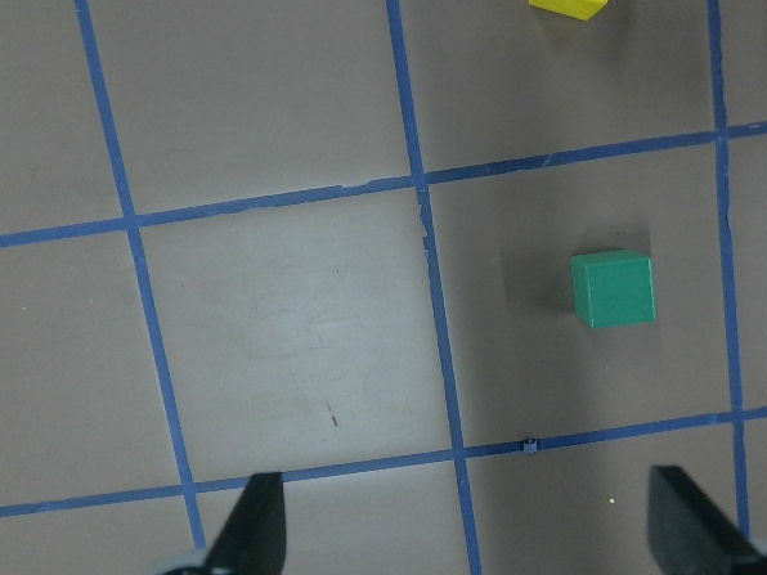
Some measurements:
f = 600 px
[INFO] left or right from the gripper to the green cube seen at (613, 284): Right
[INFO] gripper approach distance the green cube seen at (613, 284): 285 millimeters
